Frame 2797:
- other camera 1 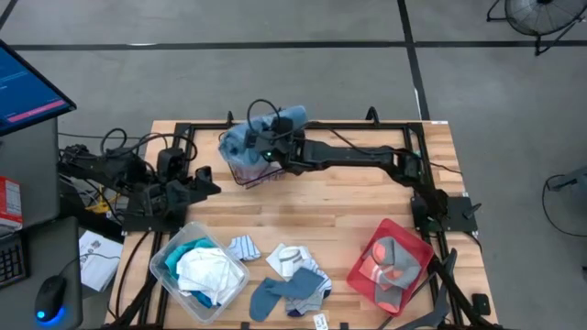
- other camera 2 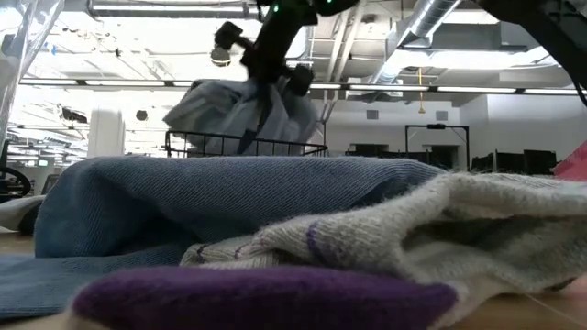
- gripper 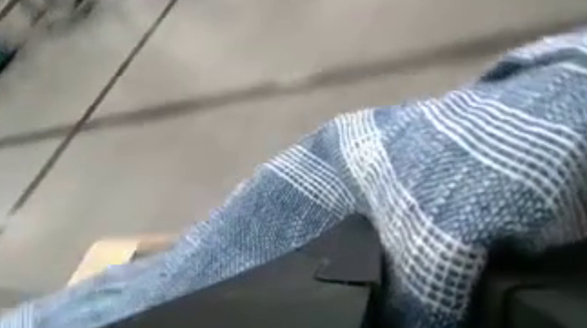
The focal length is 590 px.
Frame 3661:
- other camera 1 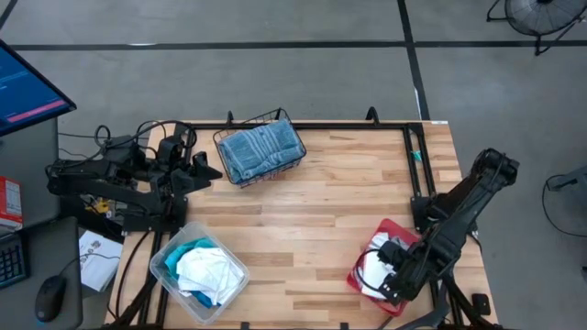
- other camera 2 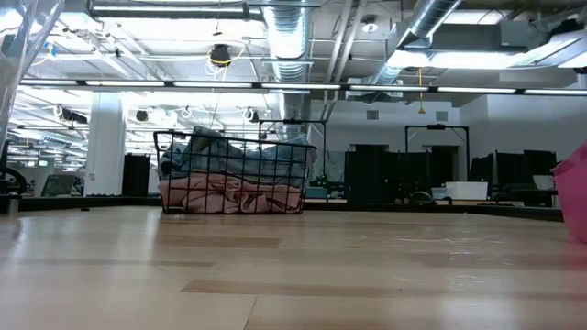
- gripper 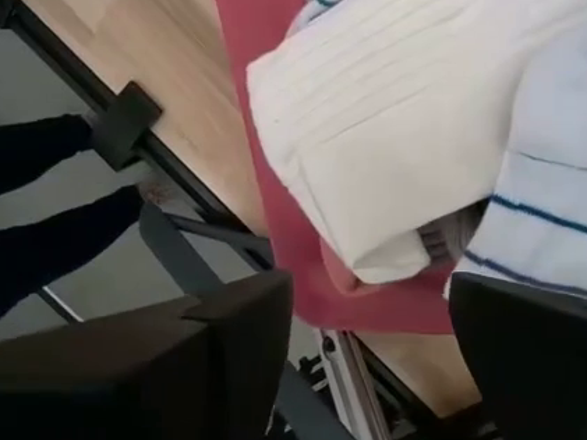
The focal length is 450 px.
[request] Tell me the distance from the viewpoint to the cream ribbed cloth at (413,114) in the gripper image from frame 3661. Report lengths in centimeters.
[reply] 15 cm
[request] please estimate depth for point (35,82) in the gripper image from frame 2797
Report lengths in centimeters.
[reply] 356 cm
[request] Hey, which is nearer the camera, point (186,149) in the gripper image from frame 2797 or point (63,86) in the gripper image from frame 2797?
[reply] point (186,149) in the gripper image from frame 2797
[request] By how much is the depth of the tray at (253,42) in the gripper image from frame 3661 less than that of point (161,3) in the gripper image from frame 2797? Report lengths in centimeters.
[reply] 322 cm
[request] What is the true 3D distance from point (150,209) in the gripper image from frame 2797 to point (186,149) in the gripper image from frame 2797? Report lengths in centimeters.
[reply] 29 cm
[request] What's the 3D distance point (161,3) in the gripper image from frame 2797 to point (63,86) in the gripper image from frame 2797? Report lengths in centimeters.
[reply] 72 cm
